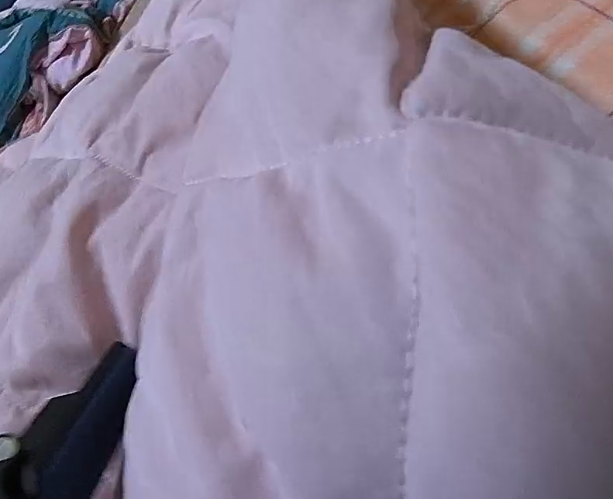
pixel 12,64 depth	85.2 cm
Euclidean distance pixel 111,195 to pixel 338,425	9.5 cm
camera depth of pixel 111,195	12.7 cm
